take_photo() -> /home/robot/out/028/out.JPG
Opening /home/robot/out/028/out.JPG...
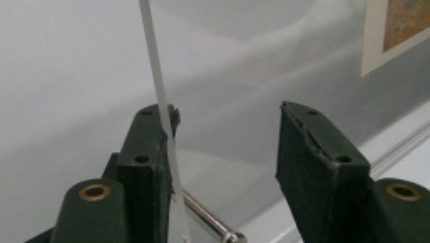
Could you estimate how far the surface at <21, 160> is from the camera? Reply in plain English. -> The photo places the surface at <21, 160> at a depth of 14.4 centimetres.
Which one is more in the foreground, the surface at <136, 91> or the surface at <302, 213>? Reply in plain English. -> Comparing the surface at <136, 91> with the surface at <302, 213>, the nearer to the camera is the surface at <302, 213>.
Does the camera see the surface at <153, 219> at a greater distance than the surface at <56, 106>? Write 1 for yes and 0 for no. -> 0
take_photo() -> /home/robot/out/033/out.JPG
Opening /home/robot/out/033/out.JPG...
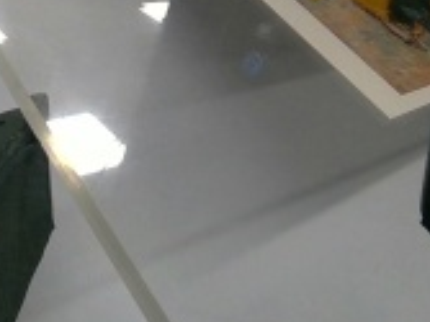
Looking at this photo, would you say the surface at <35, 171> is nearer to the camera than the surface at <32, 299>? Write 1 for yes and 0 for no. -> 1
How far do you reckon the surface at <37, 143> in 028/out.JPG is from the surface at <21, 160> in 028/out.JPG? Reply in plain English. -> The surface at <37, 143> in 028/out.JPG and the surface at <21, 160> in 028/out.JPG are 1.0 centimetres apart.
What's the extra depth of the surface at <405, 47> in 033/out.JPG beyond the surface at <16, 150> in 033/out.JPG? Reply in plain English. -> The camera's distance to the surface at <405, 47> in 033/out.JPG is greater than its distance to the surface at <16, 150> in 033/out.JPG by 8.7 centimetres.
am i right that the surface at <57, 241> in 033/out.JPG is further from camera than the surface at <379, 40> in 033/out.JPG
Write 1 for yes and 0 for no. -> 0
